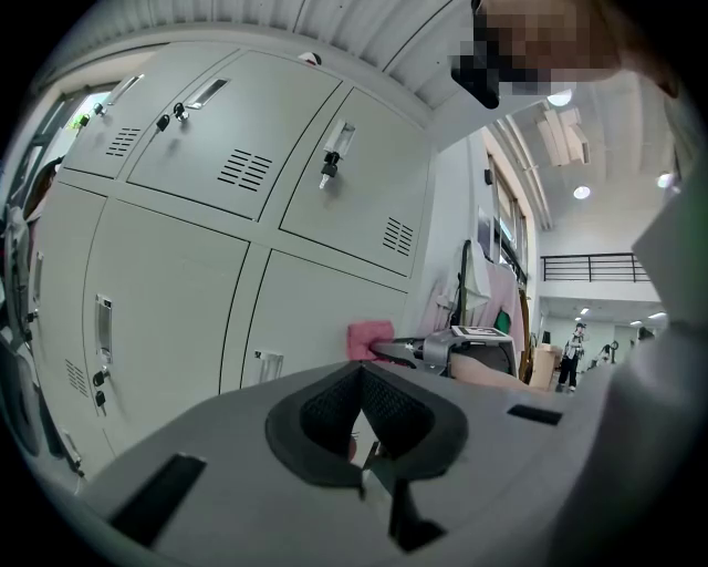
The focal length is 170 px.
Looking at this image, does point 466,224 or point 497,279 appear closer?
point 497,279

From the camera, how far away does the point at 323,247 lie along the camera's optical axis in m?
0.255

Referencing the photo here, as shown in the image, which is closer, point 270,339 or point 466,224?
point 270,339

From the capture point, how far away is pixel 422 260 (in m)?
0.351

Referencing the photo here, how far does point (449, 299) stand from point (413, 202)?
2.316ft

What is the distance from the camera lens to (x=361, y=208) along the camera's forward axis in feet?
0.933

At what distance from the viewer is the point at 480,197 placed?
4.637 ft

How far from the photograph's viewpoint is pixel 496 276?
0.769m

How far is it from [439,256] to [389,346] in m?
1.034

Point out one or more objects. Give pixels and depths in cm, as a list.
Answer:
- cloth [367, 339]: 25.7 cm

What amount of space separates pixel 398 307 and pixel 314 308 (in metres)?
0.165

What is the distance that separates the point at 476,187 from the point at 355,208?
1.849m

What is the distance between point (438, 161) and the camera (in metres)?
1.098

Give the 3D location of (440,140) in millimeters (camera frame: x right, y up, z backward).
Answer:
(651, 1085, -983)

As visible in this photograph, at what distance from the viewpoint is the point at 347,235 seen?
27.4 cm

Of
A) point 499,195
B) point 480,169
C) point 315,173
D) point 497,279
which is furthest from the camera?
point 499,195

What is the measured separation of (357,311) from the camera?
0.282 m

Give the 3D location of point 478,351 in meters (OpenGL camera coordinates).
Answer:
(0.133, -0.078, -0.151)
